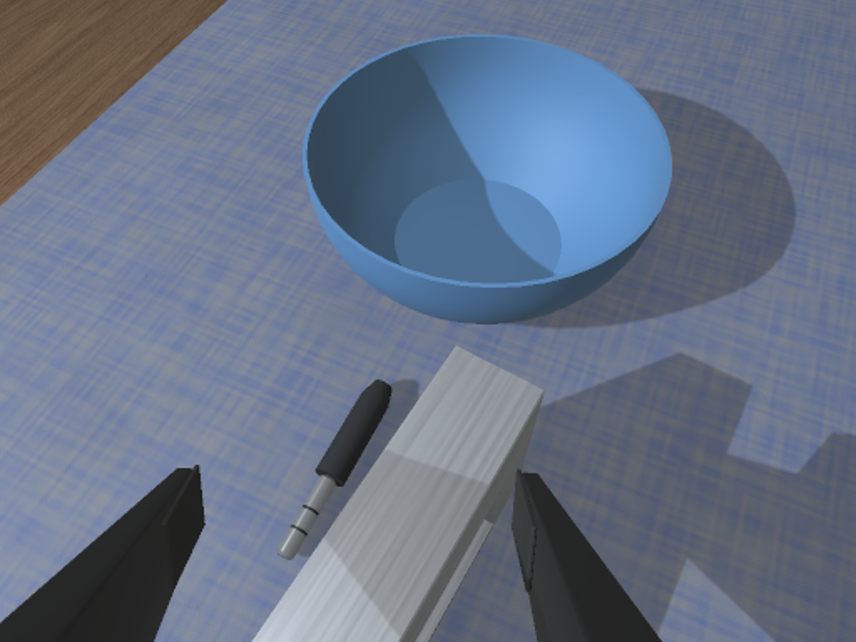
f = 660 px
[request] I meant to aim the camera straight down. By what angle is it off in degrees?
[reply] 34°.
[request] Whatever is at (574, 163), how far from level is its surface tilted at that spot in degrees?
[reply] 50°.
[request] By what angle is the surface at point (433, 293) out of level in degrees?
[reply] 86°.
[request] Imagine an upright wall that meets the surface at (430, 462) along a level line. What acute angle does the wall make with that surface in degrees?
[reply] 90°.
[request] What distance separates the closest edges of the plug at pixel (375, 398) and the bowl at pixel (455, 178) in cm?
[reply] 3 centimetres.
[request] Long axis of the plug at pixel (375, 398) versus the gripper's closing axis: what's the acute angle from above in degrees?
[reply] 64°.
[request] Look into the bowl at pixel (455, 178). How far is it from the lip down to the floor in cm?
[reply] 6 centimetres.
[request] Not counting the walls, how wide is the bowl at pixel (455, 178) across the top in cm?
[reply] 14 centimetres.
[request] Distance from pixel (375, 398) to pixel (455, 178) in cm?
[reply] 13 centimetres.
